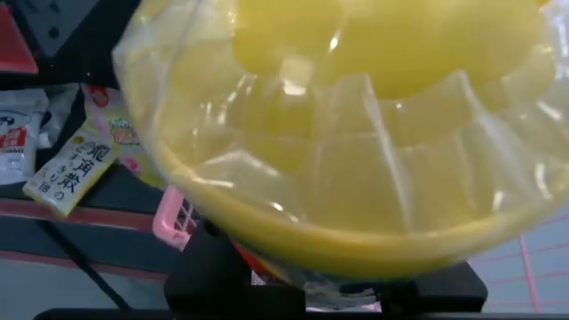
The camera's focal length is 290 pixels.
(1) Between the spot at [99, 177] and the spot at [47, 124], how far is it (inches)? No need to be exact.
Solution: Roughly 8 inches in a straight line.
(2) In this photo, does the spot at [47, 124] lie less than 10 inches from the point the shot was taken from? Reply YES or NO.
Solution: NO
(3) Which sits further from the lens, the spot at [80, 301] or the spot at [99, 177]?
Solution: The spot at [80, 301], by depth.
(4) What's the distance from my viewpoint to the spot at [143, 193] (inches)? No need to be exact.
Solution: Roughly 23 inches from the viewpoint.
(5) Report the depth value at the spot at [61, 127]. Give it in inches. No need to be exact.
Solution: About 26 inches from the camera.
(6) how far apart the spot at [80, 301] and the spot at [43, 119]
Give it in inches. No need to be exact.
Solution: Somewhere around 26 inches.
